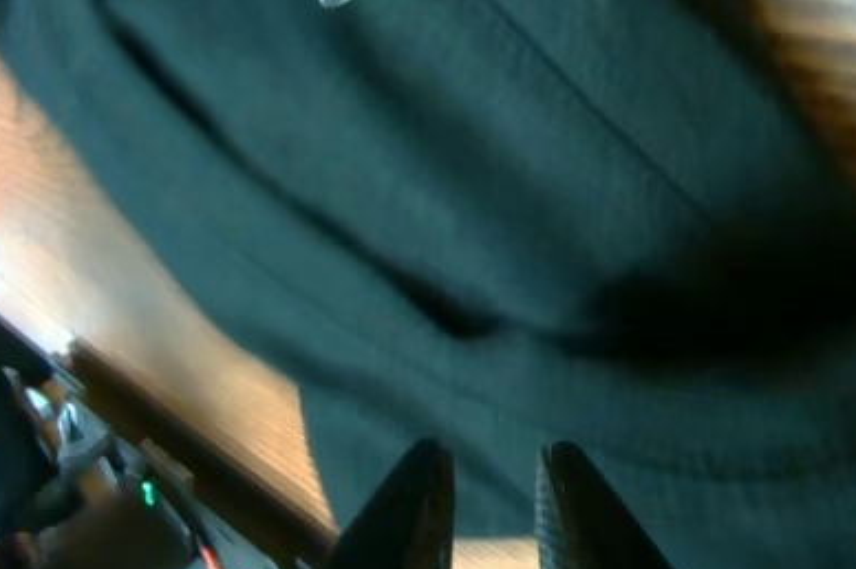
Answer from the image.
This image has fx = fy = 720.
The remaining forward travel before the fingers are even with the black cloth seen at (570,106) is 0.039 metres.
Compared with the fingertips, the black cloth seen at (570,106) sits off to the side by 0.012 metres to the right.
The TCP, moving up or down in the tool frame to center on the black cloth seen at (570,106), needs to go 0.039 metres up.
